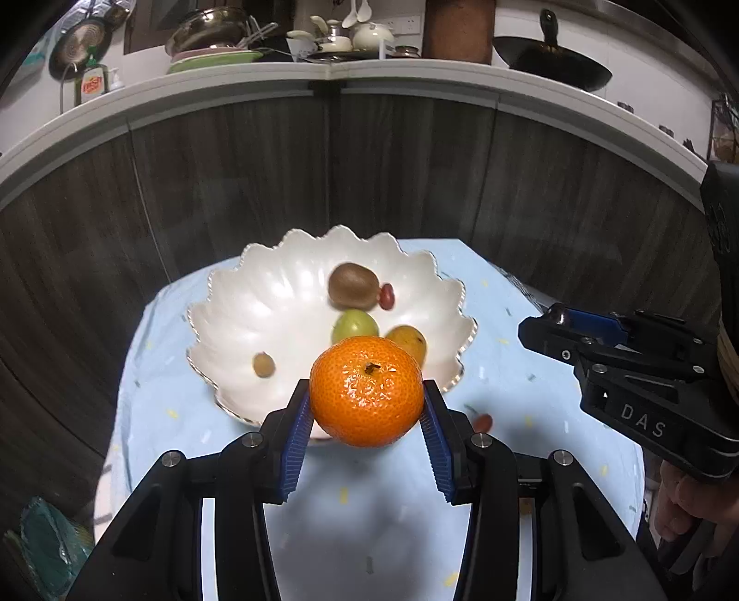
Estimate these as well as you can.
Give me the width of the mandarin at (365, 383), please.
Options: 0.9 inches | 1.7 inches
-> 1.7 inches
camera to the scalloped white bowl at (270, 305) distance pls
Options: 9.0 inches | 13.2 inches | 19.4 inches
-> 13.2 inches
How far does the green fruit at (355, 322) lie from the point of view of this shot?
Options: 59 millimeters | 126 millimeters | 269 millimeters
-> 269 millimeters
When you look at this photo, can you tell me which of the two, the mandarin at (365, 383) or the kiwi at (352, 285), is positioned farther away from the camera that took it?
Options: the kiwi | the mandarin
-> the kiwi
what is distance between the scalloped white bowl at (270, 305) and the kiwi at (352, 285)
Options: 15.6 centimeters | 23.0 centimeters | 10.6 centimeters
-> 10.6 centimeters
